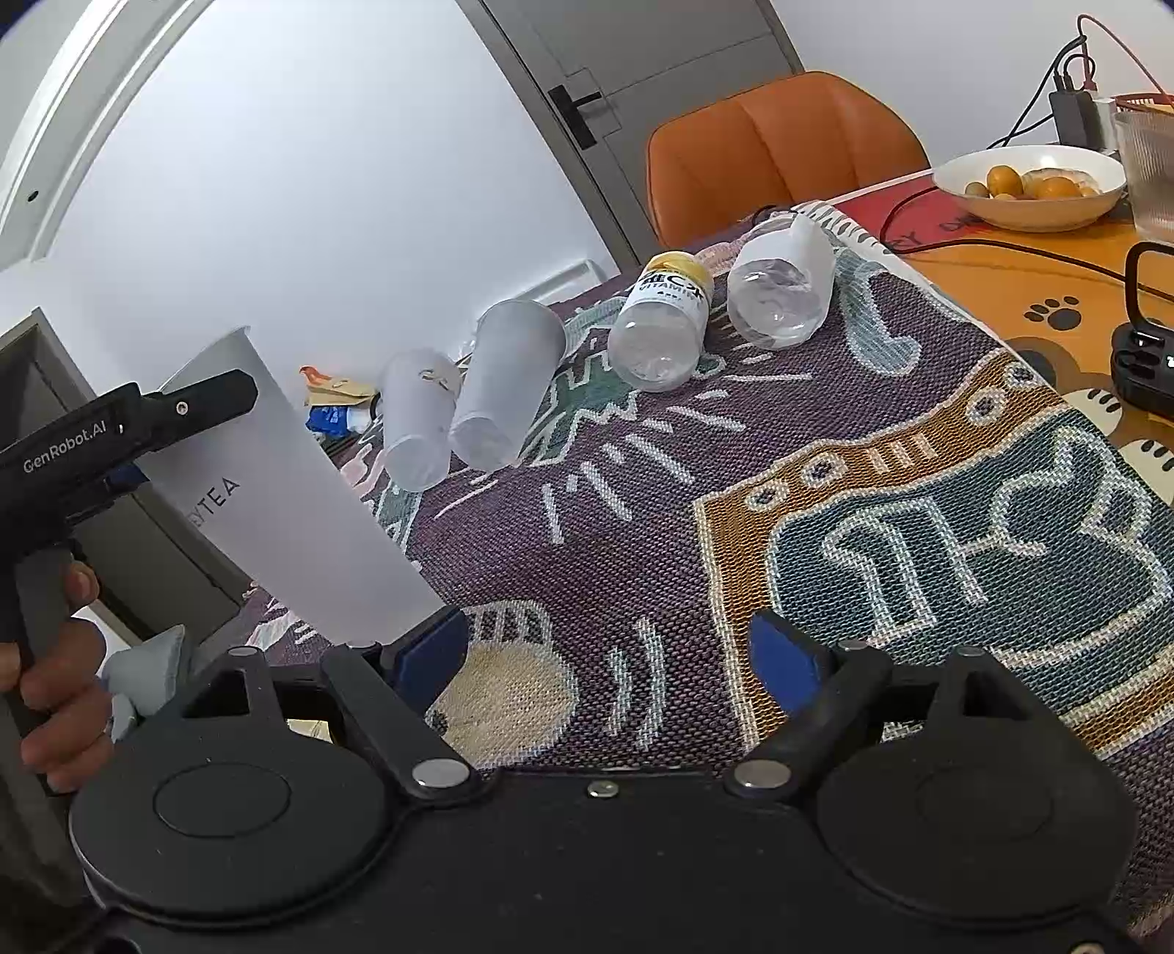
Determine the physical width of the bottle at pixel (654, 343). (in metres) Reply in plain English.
roughly 0.055 m
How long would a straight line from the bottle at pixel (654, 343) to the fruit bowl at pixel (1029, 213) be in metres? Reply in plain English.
0.316 m
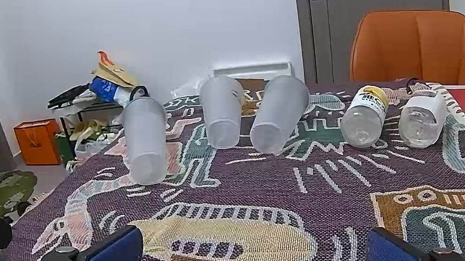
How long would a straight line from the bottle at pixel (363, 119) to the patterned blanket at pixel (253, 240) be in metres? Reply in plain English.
0.242 m
